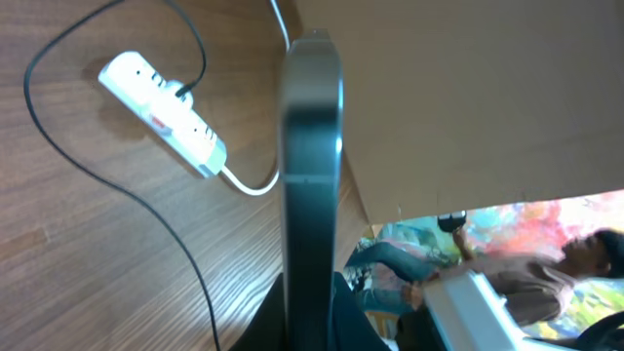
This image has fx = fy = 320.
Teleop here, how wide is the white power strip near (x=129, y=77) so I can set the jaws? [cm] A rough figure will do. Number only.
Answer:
6
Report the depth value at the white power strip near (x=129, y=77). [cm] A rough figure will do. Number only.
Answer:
41
